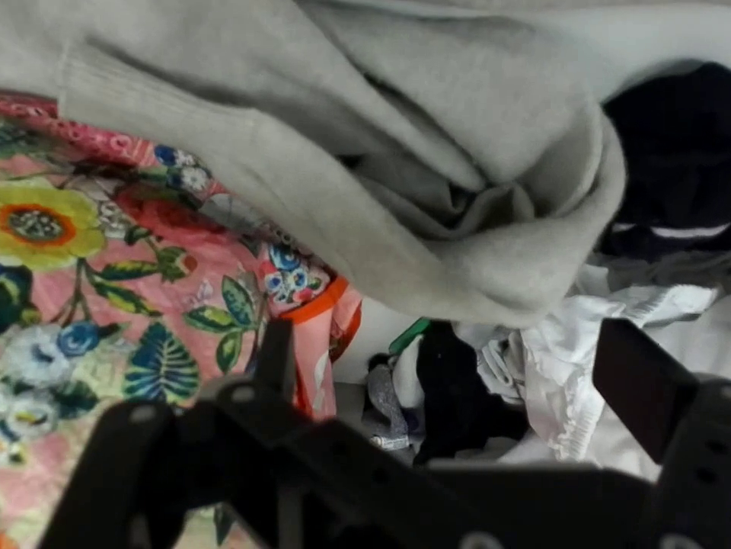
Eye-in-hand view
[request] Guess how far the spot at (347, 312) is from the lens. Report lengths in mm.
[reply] 368 millimeters
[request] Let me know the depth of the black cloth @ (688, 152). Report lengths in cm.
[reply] 24.1 centimeters
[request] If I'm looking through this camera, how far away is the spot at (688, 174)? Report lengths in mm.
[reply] 247 millimeters
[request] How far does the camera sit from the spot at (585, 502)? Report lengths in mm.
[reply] 89 millimeters
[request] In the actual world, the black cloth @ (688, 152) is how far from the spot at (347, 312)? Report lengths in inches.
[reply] 8.2 inches
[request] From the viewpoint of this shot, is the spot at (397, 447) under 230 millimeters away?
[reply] no
